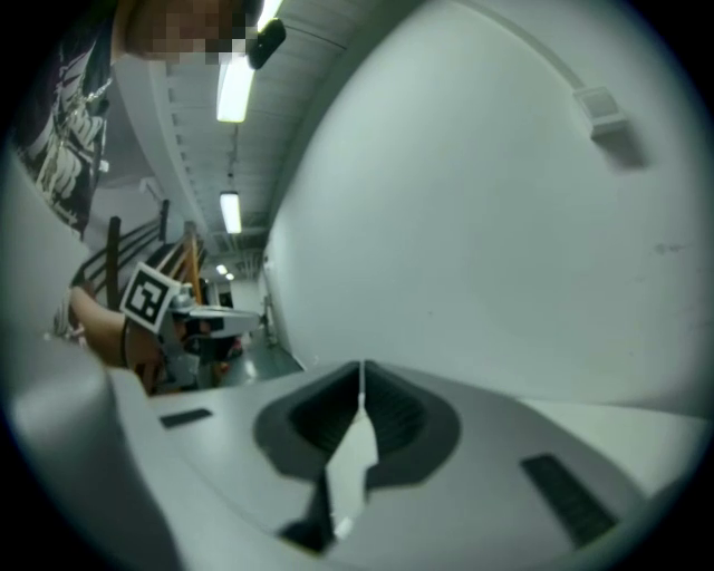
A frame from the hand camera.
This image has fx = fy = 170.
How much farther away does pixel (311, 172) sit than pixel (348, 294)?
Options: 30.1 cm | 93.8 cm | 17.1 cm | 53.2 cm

17.1 cm

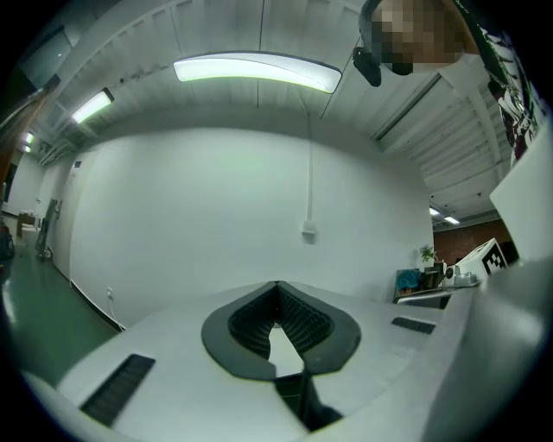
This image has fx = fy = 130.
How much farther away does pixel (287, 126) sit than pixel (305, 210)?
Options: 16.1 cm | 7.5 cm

16.1 cm

